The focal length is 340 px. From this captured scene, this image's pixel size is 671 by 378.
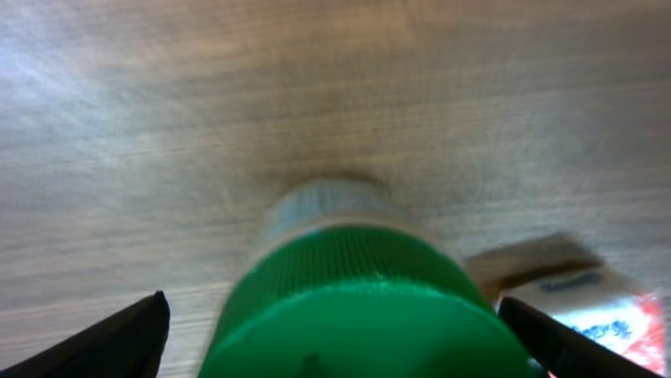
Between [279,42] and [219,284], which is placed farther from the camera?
[219,284]

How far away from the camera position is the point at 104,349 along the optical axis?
0.227ft

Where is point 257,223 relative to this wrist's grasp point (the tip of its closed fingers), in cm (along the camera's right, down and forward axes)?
(-3.0, -2.1, 4.4)

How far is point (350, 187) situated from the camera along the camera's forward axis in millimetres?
136

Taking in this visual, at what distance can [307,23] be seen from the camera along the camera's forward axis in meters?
0.122

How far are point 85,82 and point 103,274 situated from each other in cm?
7.7

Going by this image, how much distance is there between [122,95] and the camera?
0.409ft

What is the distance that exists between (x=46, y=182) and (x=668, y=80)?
0.246 m

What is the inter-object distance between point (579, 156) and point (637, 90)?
1.28 inches

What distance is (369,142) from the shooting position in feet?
0.435

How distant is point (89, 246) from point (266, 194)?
7.6 cm

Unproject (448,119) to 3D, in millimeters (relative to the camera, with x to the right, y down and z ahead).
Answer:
(45, -27, 132)

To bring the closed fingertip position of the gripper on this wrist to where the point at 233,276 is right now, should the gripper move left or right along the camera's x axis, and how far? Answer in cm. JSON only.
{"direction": "left", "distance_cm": 4.2}

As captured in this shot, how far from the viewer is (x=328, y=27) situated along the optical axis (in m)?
0.122

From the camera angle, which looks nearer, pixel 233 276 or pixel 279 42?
pixel 279 42

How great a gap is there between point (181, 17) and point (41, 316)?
0.138 meters

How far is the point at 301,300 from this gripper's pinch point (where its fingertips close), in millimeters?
41

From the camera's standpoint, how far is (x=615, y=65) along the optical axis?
130 millimetres

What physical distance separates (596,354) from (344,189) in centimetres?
9.1

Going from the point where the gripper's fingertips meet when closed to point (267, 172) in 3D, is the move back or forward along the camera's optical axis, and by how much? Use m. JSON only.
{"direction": "forward", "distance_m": 0.039}

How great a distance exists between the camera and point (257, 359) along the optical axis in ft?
0.193

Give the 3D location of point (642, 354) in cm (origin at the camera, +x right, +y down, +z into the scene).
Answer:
(11.9, 6.4, 12.9)

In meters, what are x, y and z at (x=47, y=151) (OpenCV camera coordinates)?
(-0.109, -0.014, 0.128)

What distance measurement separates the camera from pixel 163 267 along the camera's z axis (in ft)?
0.463
